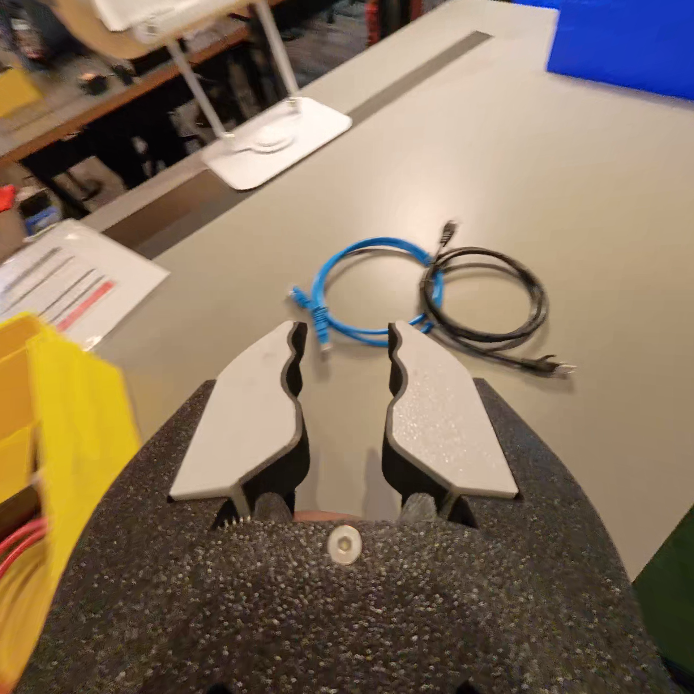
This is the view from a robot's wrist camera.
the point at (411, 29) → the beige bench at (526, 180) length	518 millimeters.
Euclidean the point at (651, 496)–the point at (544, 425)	76 millimeters.
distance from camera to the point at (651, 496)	209 millimeters.
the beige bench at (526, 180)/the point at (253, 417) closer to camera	The point at (253, 417).
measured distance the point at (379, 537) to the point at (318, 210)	418 millimeters.
